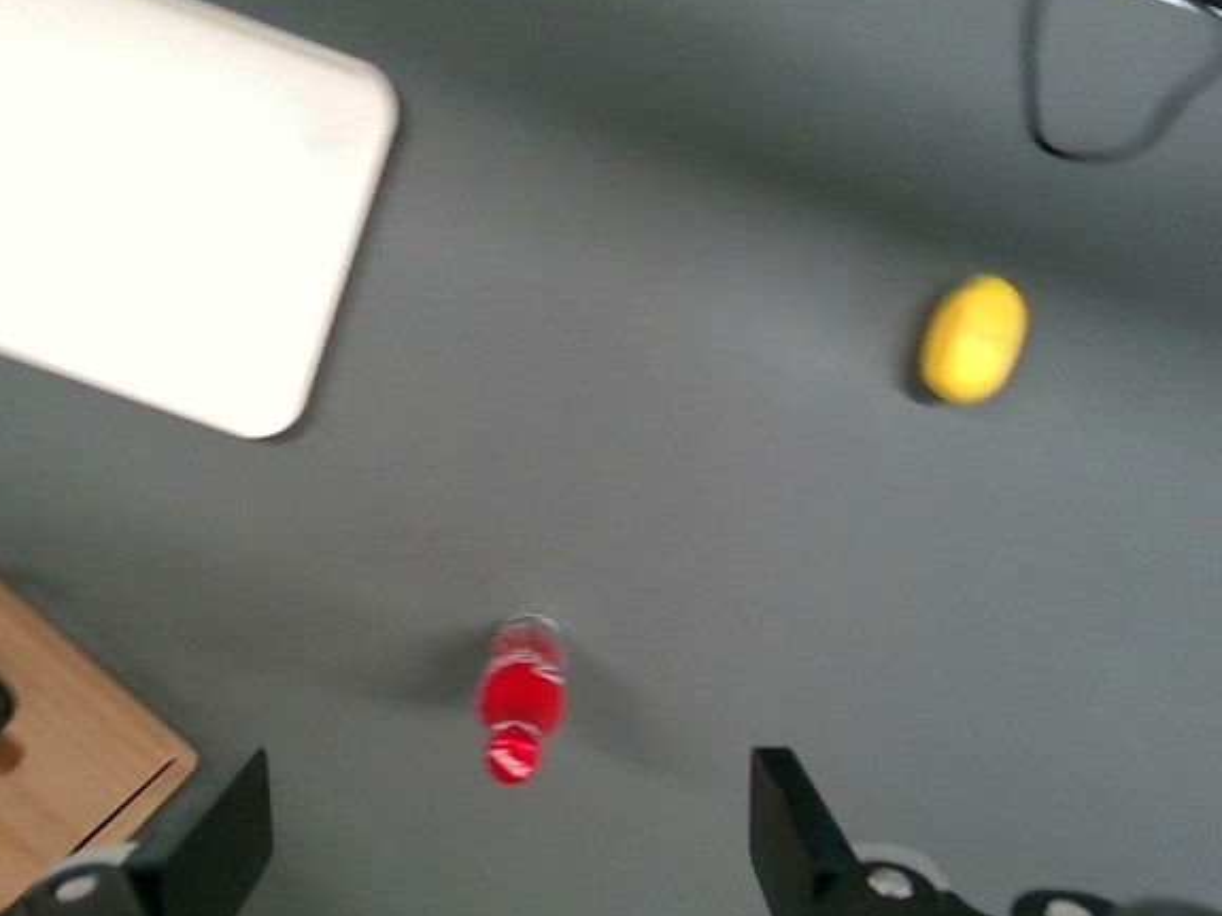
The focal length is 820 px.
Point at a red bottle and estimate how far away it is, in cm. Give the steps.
Position in the image: (519, 704)
Opposite edges: (477, 701), (566, 701)
Span in the image = 566 − 477 = 89 px
Physical span ≈ 5.4 cm
Distance from the camera = focal length × physical span ÷ span in the image = 820 × 5.4 ÷ 89 = 49.8 cm
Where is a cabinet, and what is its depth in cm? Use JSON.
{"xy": [13, 759], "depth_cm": 48.8}
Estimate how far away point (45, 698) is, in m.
0.543
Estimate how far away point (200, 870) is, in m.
0.114
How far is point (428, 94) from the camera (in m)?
0.561
